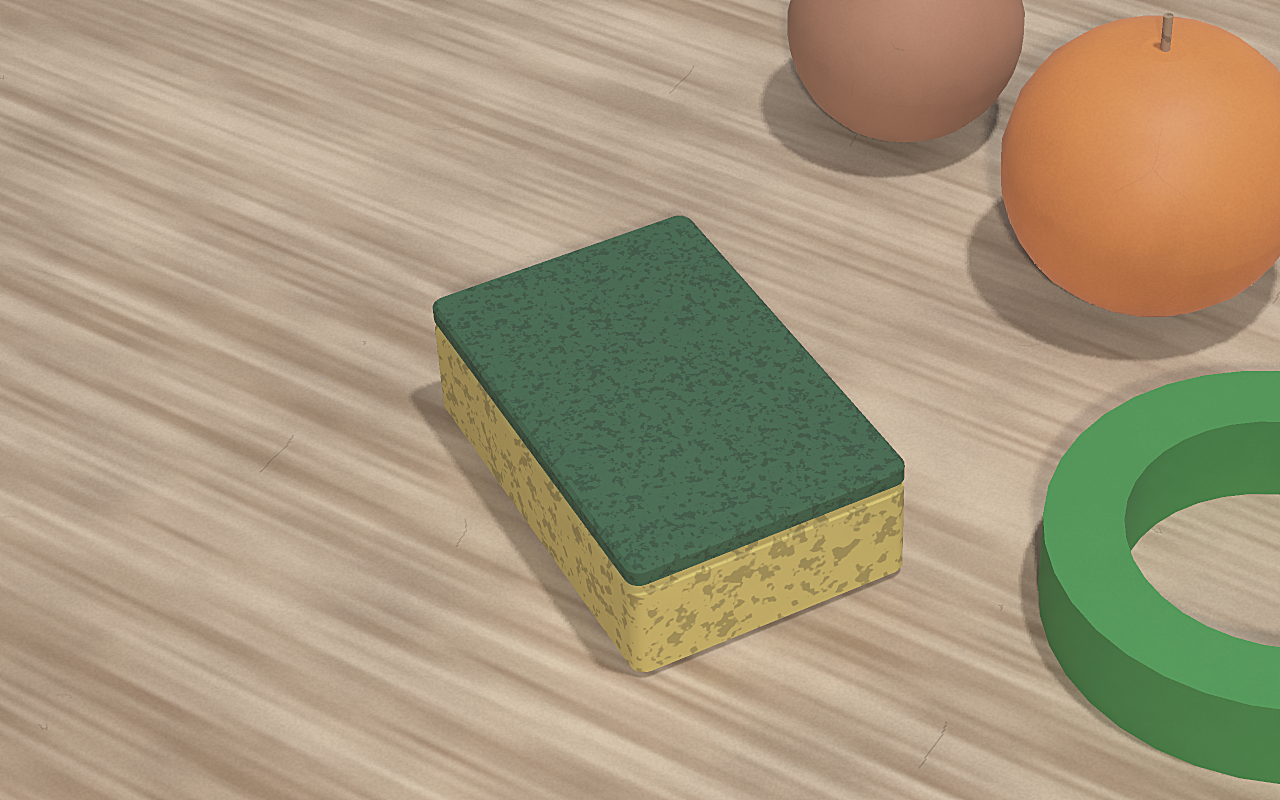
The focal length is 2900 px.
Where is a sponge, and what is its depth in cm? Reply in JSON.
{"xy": [669, 440], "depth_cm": 68.7}
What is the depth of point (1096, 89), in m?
0.728
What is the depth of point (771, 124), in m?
0.841
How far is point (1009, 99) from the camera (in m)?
0.845
